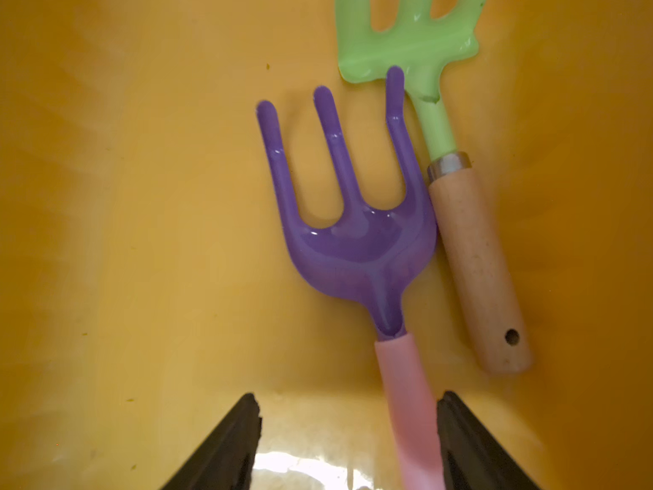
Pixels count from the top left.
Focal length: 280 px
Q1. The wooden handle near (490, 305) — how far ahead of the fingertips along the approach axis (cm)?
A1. 3.3

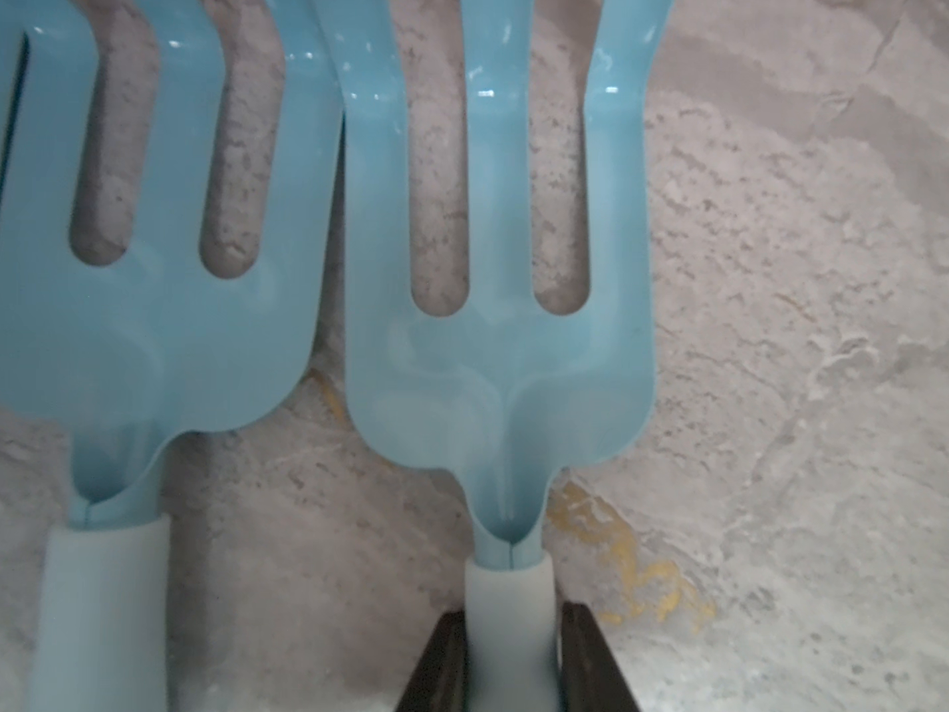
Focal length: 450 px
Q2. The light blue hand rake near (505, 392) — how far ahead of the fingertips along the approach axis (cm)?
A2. 2.0

